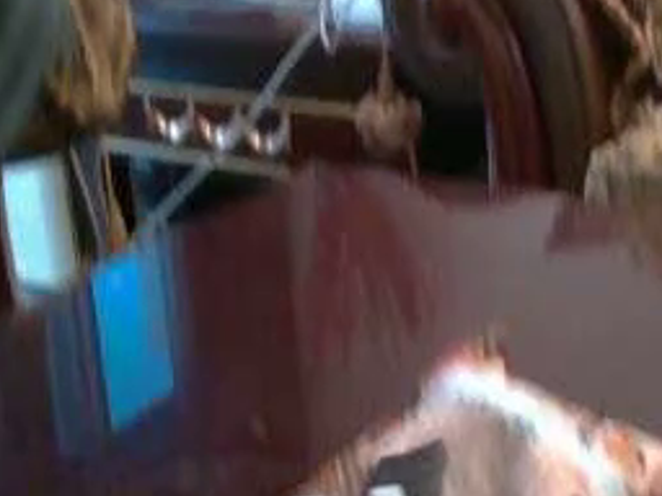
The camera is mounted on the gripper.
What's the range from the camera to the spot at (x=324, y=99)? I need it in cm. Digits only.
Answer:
136.8
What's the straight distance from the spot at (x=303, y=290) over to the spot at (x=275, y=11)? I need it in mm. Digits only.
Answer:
1081
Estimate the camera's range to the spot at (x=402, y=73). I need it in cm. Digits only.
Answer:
120.1
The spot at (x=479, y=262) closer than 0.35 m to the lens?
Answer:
no
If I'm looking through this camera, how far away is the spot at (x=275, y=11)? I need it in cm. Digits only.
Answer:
153.0
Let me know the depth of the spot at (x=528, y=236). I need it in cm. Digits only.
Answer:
53.5
